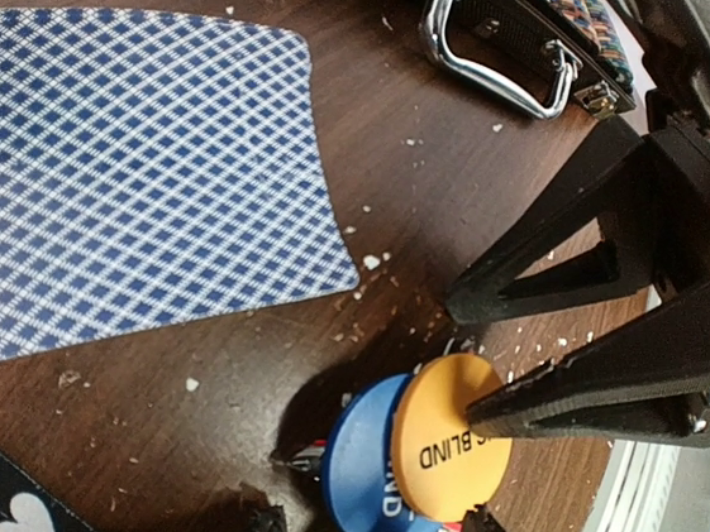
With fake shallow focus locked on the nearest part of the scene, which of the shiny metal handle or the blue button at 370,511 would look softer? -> the shiny metal handle
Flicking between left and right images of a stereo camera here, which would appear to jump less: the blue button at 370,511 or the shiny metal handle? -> the shiny metal handle
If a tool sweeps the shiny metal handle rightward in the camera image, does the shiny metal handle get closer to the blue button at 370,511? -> no
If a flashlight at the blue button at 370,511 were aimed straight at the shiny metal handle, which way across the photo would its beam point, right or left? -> right
